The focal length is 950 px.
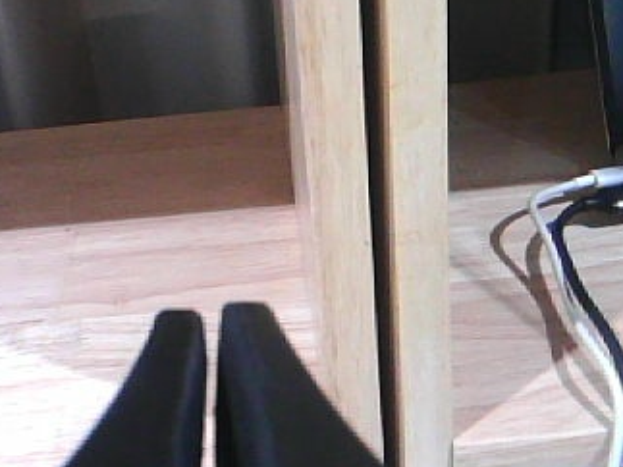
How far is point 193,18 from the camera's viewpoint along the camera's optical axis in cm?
64.8

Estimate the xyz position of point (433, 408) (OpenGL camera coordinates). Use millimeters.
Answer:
(40, -58, -339)

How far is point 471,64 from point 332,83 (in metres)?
0.408

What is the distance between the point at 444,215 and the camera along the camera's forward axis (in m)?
0.298

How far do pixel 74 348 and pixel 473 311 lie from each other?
0.165m

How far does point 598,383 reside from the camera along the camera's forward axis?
1.212 feet

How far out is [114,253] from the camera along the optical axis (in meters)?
0.457

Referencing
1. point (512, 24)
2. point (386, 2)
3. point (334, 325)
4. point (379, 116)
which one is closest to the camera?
point (386, 2)

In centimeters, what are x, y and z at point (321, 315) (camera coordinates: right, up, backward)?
(0.3, -2.7, -31.9)

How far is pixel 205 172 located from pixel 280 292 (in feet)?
0.406

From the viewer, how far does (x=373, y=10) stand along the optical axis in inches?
10.61

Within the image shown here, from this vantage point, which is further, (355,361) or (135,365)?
(355,361)

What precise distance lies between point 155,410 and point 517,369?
30.2cm

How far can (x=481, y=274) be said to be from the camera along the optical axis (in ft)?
1.407

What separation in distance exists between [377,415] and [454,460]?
3.9 centimetres

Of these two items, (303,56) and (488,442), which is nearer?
(303,56)

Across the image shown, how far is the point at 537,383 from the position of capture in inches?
14.60

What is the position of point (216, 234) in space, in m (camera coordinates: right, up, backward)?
(-0.046, -0.001, -0.465)

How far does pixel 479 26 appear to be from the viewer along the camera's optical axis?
0.645 metres

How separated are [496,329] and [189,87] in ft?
1.136

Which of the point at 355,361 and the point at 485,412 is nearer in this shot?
the point at 355,361

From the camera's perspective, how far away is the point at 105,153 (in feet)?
1.813

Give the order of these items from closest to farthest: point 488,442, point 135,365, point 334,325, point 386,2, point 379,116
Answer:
point 135,365 → point 386,2 → point 379,116 → point 334,325 → point 488,442
